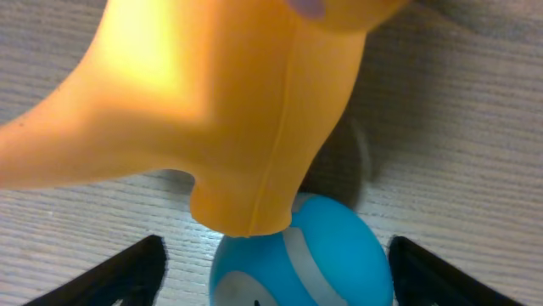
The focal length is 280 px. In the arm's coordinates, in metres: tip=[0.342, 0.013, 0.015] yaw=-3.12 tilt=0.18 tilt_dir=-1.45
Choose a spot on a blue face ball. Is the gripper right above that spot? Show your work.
Blue face ball: pixel (316, 264)
Spot straight below the gripper: (272, 213)
Error right in the picture ≈ 0.012 m
Error up in the picture ≈ 0.014 m (measured in the arm's xy plane; from this camera angle, the point appears below the landing spot)
Picture right, in the arm's axes = (cos(yaw), sin(yaw)) = (cos(-3.12), sin(-3.12)) = (-1.000, -0.022)
Picture up, in the arm's axes = (-sin(yaw), cos(yaw)) = (0.022, -1.000)
Move = error right × picture right + error up × picture up = 0.012 × (-1.000, -0.022) + 0.014 × (0.022, -1.000) = (-0.012, -0.014) m
New position = tip + move = (0.342, 0.013) + (-0.012, -0.014) = (0.330, -0.001) m
Distance to move = √((-0.012)² + (-0.014)²) = 0.018 m
Lined up (within 0.02 m)? 0.018 < 0.02, so yes
